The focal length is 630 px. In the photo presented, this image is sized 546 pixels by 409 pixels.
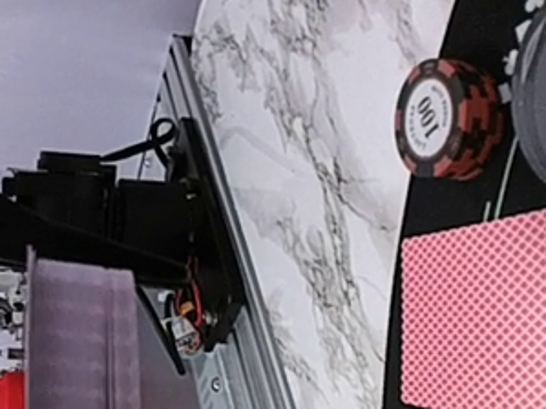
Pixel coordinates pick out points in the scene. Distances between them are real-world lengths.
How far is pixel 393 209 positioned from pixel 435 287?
45mm

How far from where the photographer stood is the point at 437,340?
0.22 meters

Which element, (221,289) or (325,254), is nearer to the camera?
(325,254)

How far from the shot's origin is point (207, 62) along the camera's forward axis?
49.7cm

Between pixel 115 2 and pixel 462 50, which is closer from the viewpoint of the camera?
pixel 462 50

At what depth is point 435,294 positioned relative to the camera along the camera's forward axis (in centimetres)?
22.2

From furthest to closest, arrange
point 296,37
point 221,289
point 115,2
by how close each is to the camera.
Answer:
point 115,2, point 221,289, point 296,37

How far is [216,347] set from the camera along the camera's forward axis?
1.407 ft

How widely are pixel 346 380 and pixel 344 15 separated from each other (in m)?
0.17

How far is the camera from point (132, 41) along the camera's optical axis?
61.2 cm

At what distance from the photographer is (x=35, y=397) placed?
0.08 metres

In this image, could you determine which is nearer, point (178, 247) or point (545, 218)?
point (545, 218)

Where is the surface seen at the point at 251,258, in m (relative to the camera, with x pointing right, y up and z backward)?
(-0.013, -0.033, -0.391)

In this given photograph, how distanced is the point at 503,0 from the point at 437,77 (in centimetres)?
3.5

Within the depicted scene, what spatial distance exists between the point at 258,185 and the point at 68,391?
1.015 feet

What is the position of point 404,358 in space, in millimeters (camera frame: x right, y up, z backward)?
(51, -59, -234)

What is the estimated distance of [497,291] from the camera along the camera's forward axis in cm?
19.2

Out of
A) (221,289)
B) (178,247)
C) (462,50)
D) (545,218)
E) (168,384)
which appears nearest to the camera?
(545,218)

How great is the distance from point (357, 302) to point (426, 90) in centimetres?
10.6

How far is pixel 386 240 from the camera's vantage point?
0.845 feet

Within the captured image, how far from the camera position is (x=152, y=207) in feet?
1.47

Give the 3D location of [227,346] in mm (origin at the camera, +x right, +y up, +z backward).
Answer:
(-30, -96, -420)

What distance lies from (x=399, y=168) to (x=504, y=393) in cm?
10.3
